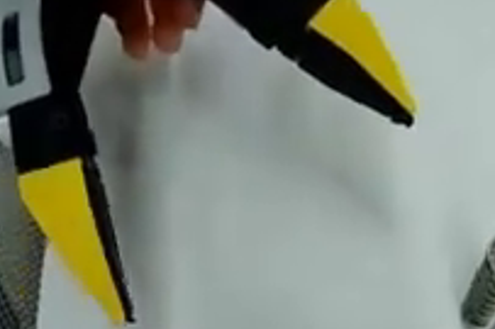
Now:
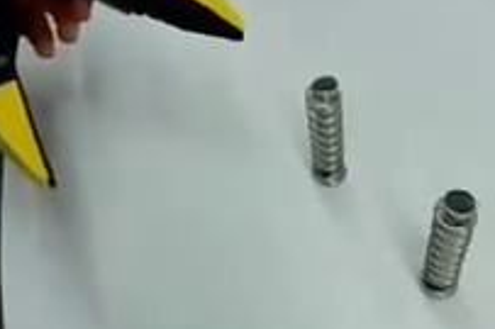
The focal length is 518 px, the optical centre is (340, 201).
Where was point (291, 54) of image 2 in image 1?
[460, 91]
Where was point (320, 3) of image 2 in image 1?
out of view
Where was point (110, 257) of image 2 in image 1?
out of view
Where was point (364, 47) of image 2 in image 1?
out of view
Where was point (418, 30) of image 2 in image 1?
out of view
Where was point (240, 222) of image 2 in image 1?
out of view
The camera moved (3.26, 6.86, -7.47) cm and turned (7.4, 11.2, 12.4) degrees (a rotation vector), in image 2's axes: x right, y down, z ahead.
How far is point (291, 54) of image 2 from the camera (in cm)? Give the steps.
In image 1: (460, 91)
Lens distortion: small
With the camera's turn undone = (460, 91) rotated by (-7.4, -11.2, -12.4) degrees = (338, 149)
Disparity in y = 149 - 54 = 95 px
Pixels from centre = 149 - 201 = -52 px
Depth = (focal length · move down - pixels from centre · move ahead) / disparity = (518 · 6.86 - (-52) · (-7.47)) / 95 = (3553.48 - 388.44) / 95 = 3165.04 / 95 = 33.3 cm
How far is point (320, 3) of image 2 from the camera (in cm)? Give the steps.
In image 1: out of view, so can't triangulate
Depth by eye ≈ 37.1 cm
